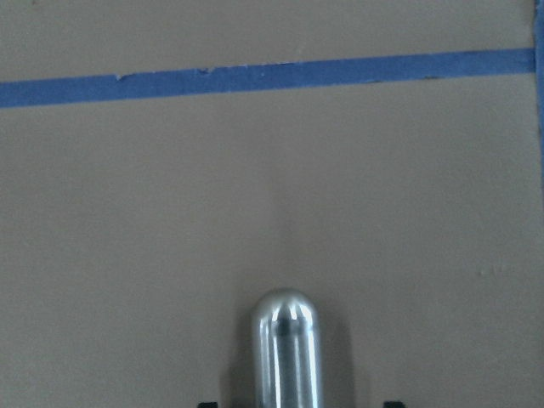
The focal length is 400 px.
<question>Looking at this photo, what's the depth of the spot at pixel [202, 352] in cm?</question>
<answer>It's about 15.4 cm away.</answer>
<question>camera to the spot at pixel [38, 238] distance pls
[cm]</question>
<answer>I'd say 15.0 cm.</answer>
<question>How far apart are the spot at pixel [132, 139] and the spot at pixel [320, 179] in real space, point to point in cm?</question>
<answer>My estimate is 7.3 cm.</answer>
